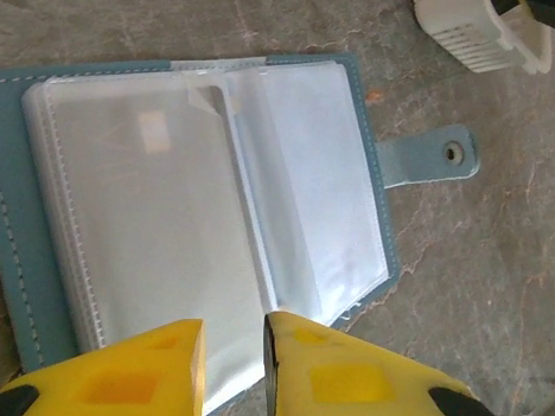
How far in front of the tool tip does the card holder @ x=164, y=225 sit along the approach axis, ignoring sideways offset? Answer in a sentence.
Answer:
Projected onto the approach axis, the distance from the fingertips to the card holder @ x=164, y=225 comes to 0.034 m.
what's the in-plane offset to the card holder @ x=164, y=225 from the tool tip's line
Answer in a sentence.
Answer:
The alignment correction needed for the card holder @ x=164, y=225 in the gripper frame is 0.019 m left and 0.004 m up.
